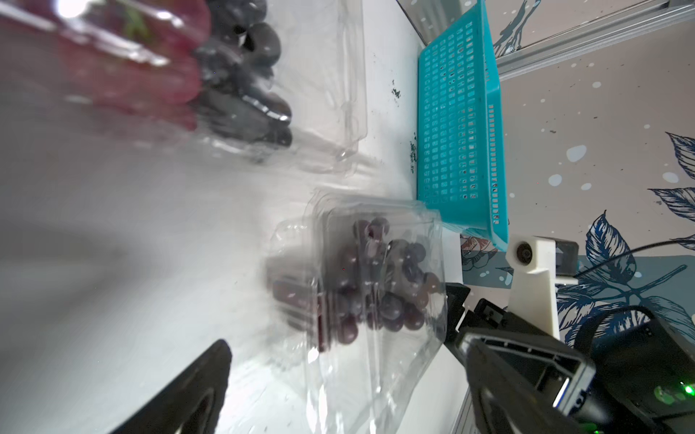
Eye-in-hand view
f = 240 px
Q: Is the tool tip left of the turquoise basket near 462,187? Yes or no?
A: Yes
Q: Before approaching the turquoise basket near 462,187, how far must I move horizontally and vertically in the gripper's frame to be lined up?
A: 15.8 cm right / 3.4 cm down
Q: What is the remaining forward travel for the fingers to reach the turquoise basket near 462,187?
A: 24.8 cm
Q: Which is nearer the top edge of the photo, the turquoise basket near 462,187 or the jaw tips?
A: The turquoise basket near 462,187
